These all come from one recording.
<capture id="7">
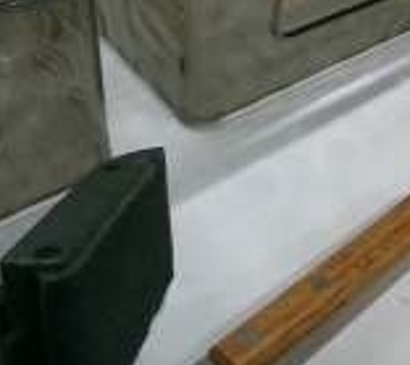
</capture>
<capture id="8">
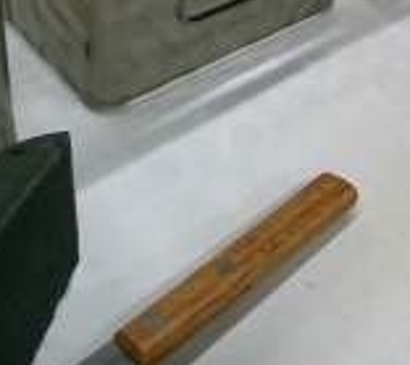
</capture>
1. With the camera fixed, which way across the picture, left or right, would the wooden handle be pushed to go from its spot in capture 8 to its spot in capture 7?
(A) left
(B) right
B
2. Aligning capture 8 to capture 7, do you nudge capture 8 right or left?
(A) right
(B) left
A
